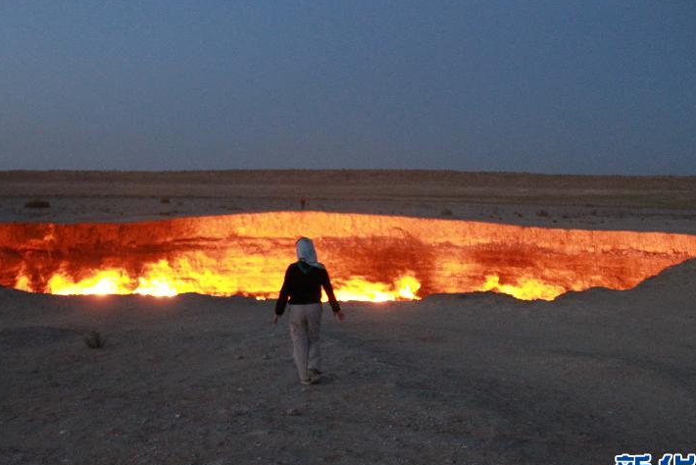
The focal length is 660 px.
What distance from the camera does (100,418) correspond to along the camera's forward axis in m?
5.57

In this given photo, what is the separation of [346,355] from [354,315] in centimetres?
320

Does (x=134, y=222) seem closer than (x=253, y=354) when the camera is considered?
No

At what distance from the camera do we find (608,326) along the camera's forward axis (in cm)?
1001

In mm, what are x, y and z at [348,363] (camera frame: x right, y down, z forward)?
(4, 1395, 7030)

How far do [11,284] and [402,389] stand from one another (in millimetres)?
13586

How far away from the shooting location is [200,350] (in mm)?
7831

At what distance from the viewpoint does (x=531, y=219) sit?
2756 cm

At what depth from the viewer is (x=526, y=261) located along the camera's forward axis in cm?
1672

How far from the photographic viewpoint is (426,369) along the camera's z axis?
7075 mm

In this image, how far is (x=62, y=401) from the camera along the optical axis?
6069mm

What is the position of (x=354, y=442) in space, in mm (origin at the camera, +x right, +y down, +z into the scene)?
(47, 1589, 4981)

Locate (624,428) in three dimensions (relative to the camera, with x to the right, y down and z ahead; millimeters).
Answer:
(2336, 1652, 5639)

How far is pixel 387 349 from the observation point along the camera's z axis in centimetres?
799

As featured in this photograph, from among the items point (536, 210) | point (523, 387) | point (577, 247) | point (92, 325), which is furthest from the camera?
point (536, 210)

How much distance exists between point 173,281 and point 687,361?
42.4 feet

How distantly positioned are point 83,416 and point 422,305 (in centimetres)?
695

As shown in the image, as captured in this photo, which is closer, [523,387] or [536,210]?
[523,387]

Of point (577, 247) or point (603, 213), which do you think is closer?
point (577, 247)

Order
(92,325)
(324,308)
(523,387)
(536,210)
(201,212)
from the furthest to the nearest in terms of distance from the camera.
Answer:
(536,210) > (201,212) > (324,308) > (92,325) > (523,387)

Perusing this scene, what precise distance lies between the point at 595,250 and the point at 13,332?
12793 mm

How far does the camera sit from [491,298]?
1255 centimetres

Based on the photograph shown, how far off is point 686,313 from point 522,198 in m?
36.9
